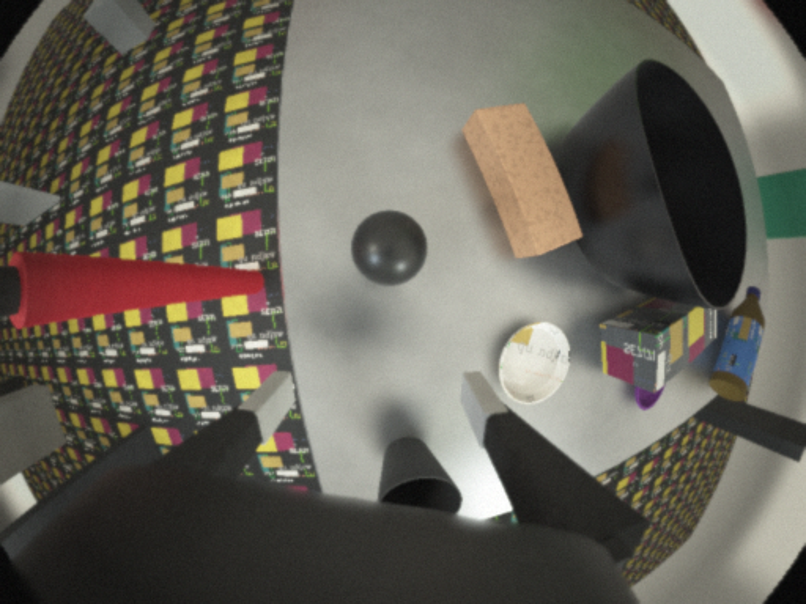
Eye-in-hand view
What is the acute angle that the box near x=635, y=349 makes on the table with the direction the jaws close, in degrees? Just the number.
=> 14
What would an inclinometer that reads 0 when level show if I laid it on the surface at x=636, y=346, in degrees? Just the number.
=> 90
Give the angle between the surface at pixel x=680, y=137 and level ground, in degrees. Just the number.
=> 83
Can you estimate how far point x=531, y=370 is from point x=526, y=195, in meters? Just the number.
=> 0.123
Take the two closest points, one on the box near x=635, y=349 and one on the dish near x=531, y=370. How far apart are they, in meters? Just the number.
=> 0.044
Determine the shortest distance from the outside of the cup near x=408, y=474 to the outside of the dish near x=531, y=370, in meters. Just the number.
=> 0.065
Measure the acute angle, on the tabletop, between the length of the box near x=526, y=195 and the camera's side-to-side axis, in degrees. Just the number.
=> 68
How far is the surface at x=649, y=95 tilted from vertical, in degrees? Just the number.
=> 6
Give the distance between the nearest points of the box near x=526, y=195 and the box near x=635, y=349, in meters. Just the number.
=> 0.081
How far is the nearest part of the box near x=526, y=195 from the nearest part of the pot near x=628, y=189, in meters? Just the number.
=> 0.011
